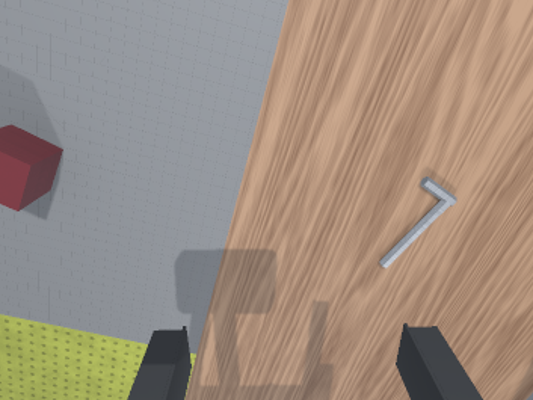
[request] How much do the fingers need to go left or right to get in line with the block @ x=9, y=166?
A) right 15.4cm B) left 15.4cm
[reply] B)
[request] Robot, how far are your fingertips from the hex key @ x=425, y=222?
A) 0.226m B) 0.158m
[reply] B)
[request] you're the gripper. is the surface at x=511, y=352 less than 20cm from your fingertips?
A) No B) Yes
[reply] A)
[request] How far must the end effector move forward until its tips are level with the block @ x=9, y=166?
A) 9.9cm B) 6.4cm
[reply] A)
